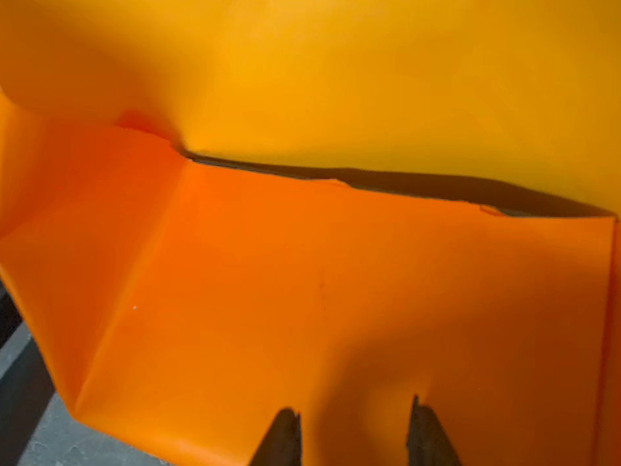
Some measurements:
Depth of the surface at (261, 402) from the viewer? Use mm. 114 mm
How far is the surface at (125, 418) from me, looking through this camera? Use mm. 124 mm
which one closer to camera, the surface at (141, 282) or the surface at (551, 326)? the surface at (551, 326)
